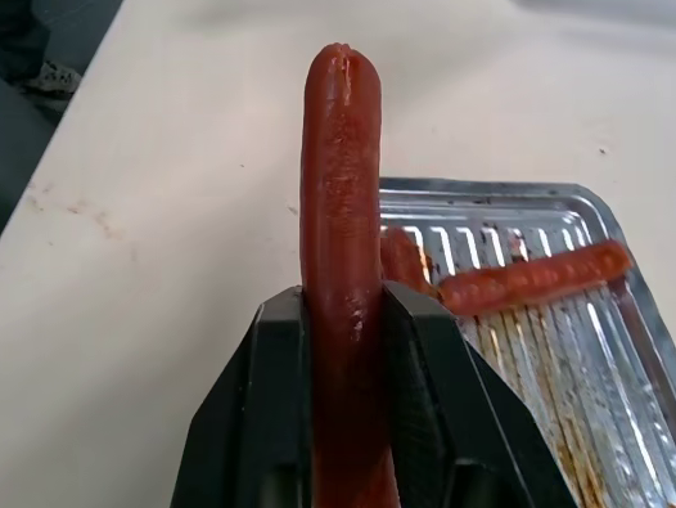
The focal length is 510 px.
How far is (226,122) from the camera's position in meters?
0.235

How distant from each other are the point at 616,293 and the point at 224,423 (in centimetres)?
22.0

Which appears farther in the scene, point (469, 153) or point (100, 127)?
point (469, 153)

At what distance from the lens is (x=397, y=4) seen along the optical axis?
0.305 m

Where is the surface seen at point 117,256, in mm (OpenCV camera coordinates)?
(-86, 1, 194)

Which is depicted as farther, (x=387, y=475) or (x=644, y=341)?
(x=644, y=341)

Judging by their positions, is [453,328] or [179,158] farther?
[179,158]

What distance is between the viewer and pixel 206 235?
0.690 feet

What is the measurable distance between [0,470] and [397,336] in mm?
144

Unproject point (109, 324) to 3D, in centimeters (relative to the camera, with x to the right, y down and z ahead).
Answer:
(-8.4, 2.6, 18.3)

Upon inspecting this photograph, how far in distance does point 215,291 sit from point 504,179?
153mm

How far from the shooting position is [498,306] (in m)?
0.210

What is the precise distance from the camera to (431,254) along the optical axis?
22.6cm

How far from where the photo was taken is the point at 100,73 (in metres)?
0.225

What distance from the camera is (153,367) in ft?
0.595

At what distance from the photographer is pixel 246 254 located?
211mm

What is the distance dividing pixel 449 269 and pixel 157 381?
129 mm
